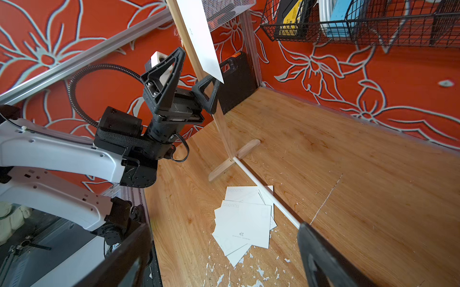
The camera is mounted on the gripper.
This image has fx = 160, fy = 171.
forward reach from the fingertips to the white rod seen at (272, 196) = 26 cm.
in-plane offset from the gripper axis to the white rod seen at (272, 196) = Right: 12 cm and down: 23 cm.
